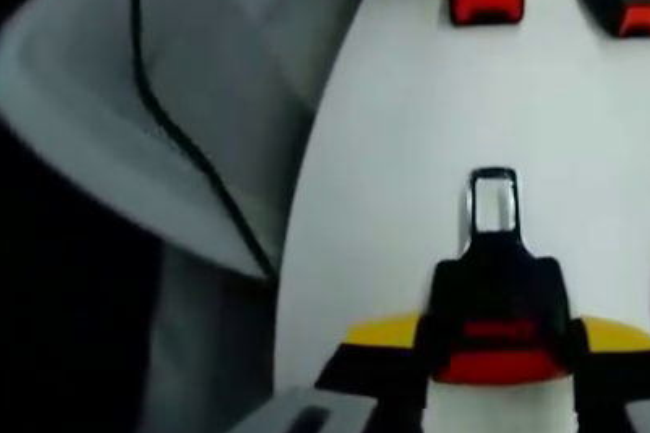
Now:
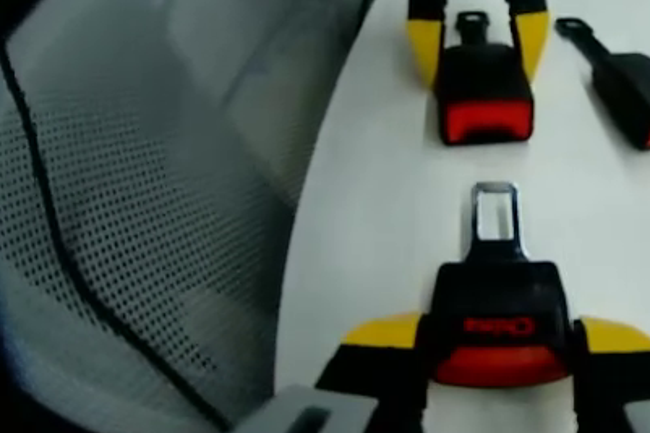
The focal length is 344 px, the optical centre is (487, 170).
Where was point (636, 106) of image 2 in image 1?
[612, 3]
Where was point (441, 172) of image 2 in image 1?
[449, 45]
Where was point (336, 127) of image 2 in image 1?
[365, 19]
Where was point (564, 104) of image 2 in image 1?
[554, 6]
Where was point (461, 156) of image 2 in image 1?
[465, 35]
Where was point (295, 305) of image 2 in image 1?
[323, 138]
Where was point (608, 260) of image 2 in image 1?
[580, 108]
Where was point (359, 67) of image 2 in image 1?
out of view
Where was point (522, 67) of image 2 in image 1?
out of view
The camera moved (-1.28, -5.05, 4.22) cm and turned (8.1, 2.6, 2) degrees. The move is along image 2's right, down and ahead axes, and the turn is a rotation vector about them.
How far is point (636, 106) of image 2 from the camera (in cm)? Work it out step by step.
Match in image 1: (612, 3)
Lens distortion: too large to triangulate
Depth by eye ≈ 17.5 cm
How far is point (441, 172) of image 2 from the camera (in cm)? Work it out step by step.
Match in image 1: (449, 45)
Lens distortion: too large to triangulate
Depth by eye ≈ 17.5 cm
